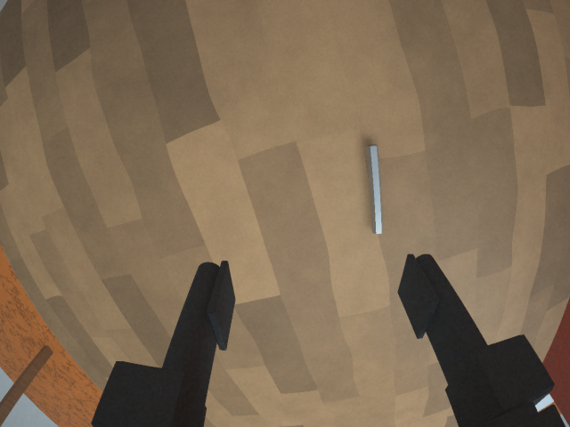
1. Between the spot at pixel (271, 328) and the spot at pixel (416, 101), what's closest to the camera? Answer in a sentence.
The nearer to the camera, of the spot at pixel (271, 328) and the spot at pixel (416, 101), is the spot at pixel (416, 101).
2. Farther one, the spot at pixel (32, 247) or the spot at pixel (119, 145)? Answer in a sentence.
Between the spot at pixel (32, 247) and the spot at pixel (119, 145), the one lying at greater depth is the spot at pixel (32, 247).
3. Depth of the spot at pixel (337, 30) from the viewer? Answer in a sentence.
From the lens, the spot at pixel (337, 30) is about 14.8 centimeters away.
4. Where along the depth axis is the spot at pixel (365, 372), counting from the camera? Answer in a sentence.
From the lens, the spot at pixel (365, 372) is about 25.3 centimeters away.
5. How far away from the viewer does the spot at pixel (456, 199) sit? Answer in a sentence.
The picture puts the spot at pixel (456, 199) at a depth of 18.2 centimeters.
